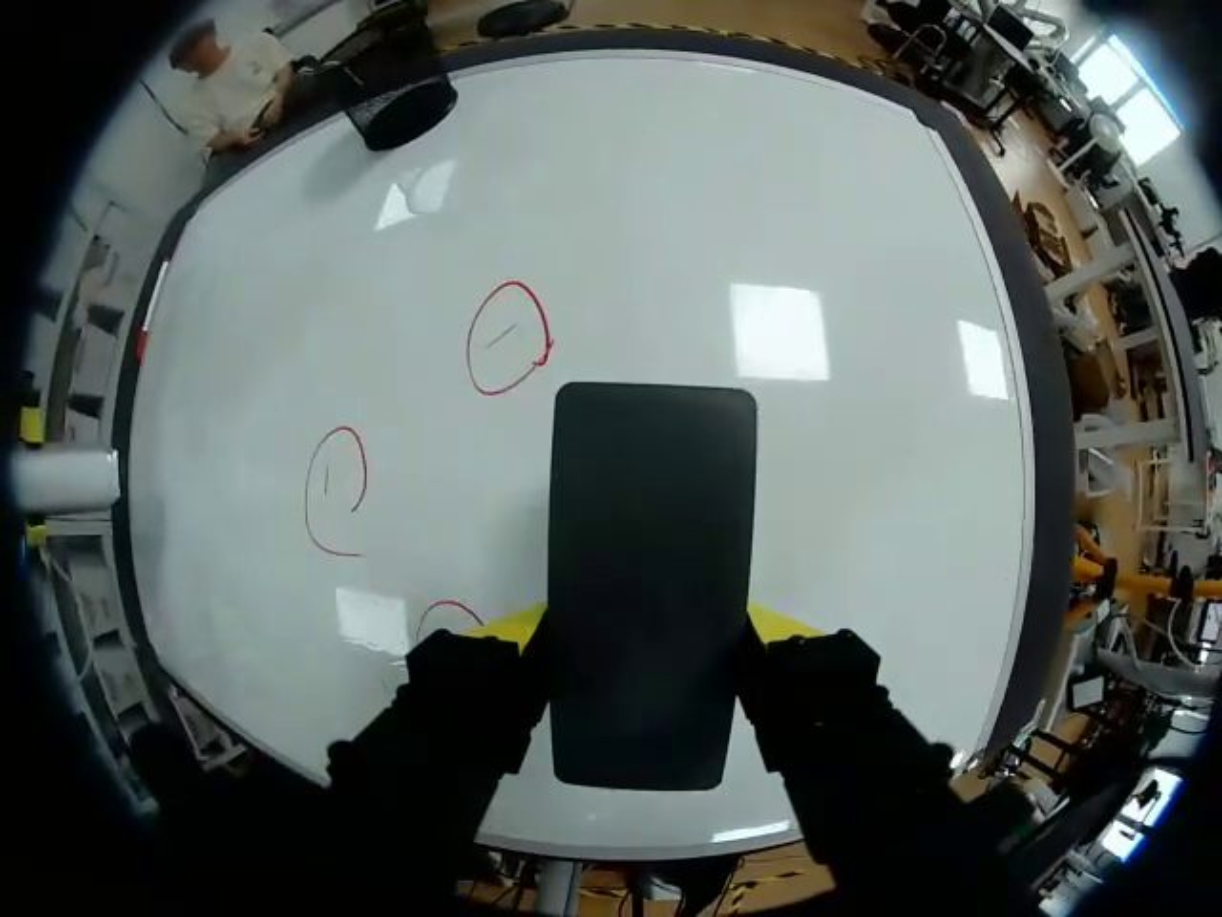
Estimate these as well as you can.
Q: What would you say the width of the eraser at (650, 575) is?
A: Just about 49 mm.
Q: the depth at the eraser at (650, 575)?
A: Around 93 mm.
